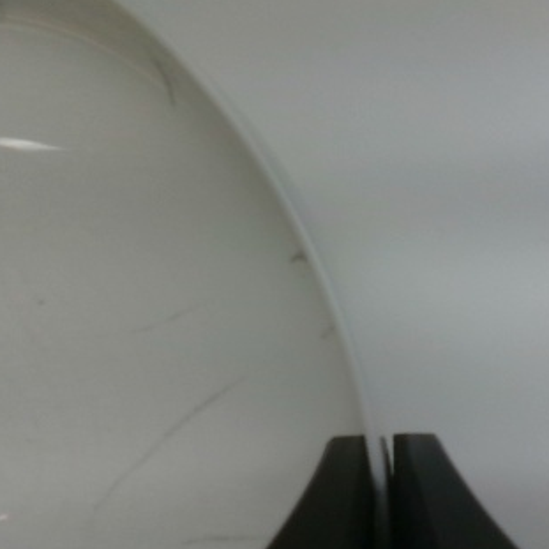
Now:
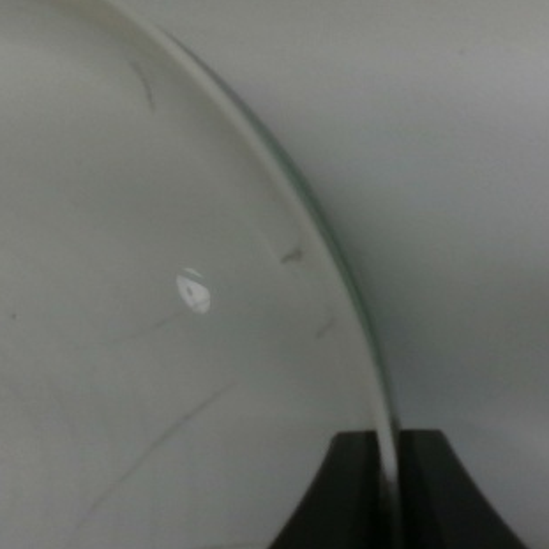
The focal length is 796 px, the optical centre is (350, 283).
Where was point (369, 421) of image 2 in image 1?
moved
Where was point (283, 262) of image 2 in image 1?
moved
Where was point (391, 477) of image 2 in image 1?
on the gripper
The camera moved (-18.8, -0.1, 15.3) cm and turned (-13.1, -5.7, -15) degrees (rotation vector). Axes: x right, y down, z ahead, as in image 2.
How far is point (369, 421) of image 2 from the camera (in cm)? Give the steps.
Same point in image 1: it moved, so can't triangulate
Depth: about 11.6 cm
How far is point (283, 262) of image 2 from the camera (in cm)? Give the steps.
Same point in image 1: it moved, so can't triangulate
Depth: about 11.2 cm
